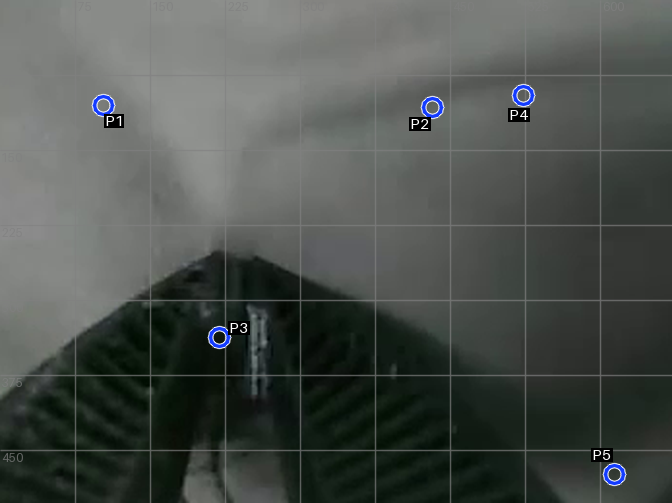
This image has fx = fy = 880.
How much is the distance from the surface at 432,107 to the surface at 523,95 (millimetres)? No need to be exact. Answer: about 12 mm
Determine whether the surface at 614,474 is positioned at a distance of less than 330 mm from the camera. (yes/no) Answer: yes
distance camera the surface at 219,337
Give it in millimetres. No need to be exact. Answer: about 122 mm
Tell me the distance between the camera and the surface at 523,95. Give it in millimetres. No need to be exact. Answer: about 115 mm
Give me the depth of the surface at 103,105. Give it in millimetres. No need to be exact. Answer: about 118 mm
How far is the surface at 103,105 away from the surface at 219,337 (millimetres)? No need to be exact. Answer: about 36 mm
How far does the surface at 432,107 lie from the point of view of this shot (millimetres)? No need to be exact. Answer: about 116 mm
